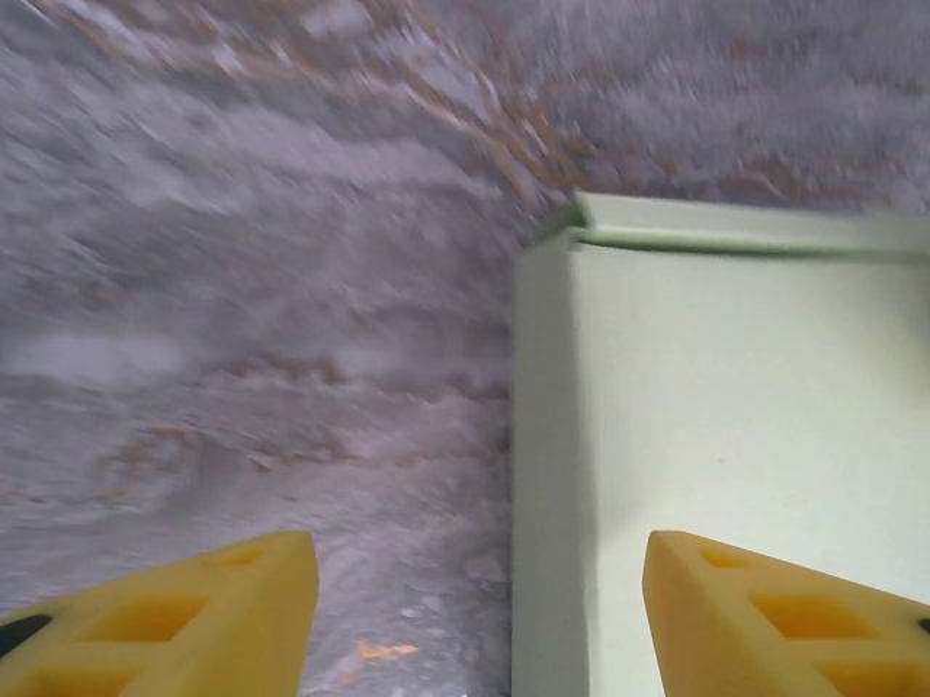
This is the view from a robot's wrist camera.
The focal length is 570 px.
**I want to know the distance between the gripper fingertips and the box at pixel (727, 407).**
I estimate 2.5 in.

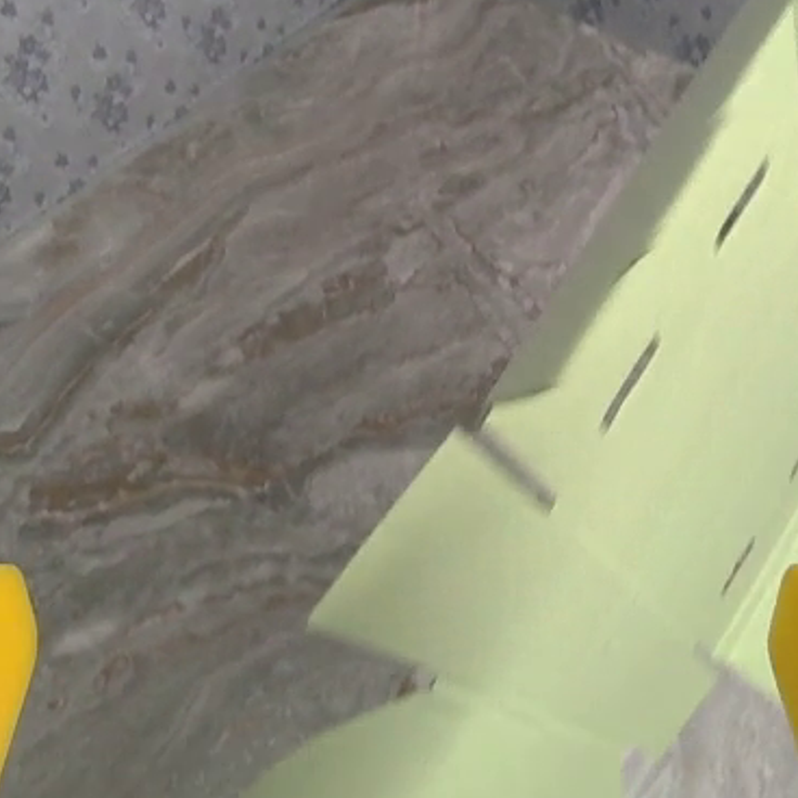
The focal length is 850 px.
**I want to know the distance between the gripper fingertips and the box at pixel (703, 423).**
I estimate 5.1 in.

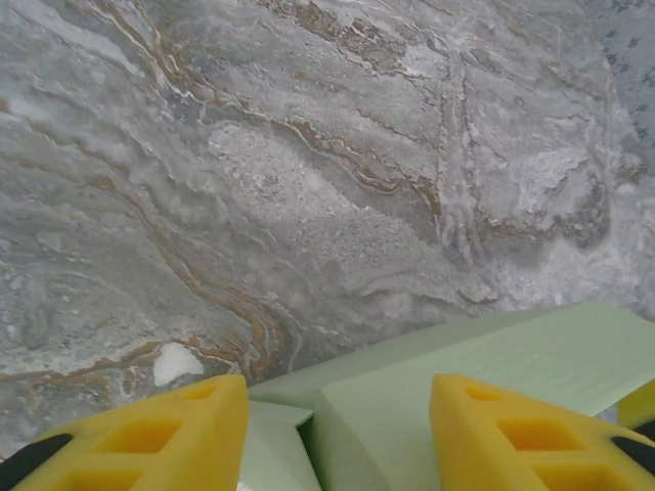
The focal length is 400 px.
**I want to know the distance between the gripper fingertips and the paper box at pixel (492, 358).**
I estimate 2.8 in.

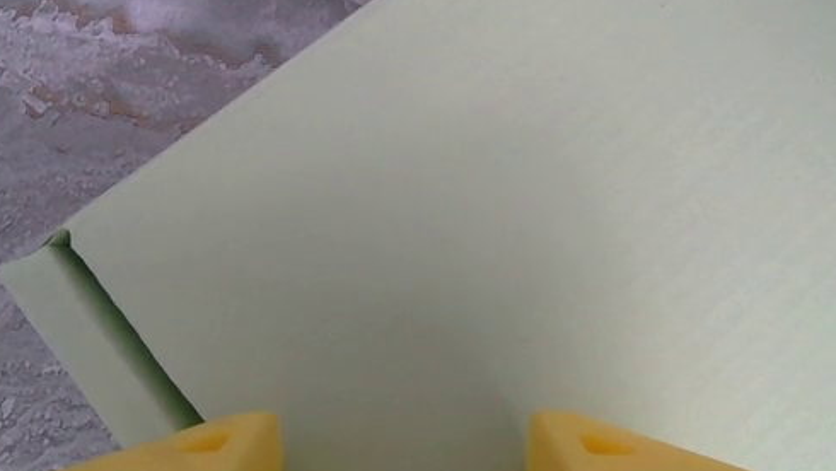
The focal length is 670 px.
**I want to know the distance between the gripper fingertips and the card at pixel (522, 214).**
I estimate 1.6 in.

